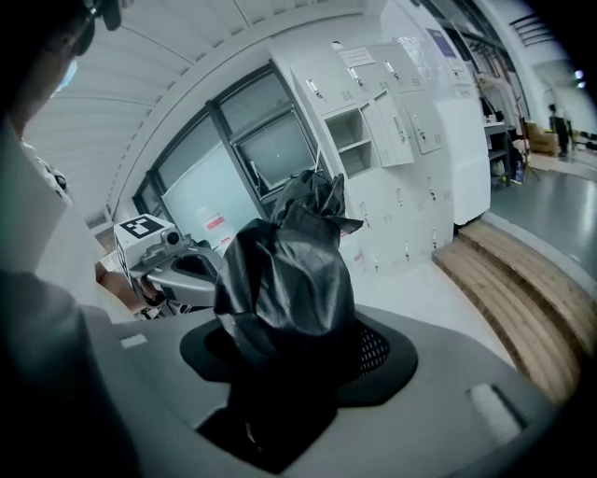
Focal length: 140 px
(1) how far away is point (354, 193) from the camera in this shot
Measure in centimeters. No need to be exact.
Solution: 90 cm
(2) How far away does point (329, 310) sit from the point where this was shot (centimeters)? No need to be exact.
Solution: 7 cm
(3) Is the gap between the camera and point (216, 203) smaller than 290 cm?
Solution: yes
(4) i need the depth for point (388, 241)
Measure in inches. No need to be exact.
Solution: 40 in
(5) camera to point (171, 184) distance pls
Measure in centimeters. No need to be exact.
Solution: 178 cm
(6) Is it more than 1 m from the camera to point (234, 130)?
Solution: yes
